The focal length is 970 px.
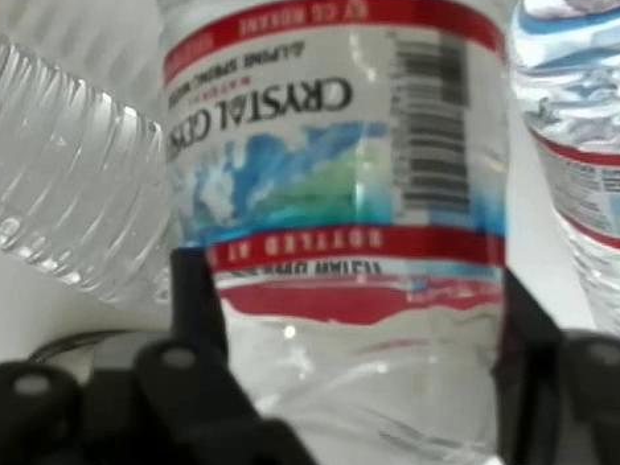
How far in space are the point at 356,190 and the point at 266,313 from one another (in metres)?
0.024

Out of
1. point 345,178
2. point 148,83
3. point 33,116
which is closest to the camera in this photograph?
point 345,178

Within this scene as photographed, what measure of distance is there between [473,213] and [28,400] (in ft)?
0.261

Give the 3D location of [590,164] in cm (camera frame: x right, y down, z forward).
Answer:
(7.2, -1.8, 26.8)

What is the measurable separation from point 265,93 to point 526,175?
22.3 cm

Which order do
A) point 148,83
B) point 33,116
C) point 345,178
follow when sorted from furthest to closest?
point 148,83
point 33,116
point 345,178

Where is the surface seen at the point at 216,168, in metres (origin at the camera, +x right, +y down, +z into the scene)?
(-0.016, -0.011, 0.160)

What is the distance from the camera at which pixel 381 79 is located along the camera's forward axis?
15.5 centimetres

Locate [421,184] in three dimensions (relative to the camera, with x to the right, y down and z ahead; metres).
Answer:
(0.017, -0.008, 0.155)

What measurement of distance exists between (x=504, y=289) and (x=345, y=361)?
0.027 m

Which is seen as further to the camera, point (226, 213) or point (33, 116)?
point (33, 116)

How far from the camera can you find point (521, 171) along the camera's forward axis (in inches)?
14.22

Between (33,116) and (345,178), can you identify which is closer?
(345,178)

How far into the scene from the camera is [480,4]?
16.8 cm

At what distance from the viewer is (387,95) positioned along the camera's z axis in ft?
0.508

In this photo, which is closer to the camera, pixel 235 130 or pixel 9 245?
pixel 235 130

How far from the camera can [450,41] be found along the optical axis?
0.529ft

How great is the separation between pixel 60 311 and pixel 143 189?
5.59 inches

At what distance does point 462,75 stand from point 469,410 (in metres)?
0.053

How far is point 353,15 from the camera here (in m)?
0.157

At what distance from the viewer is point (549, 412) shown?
5.35 inches

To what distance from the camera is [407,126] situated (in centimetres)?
15.5

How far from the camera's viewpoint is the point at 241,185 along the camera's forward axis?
157mm
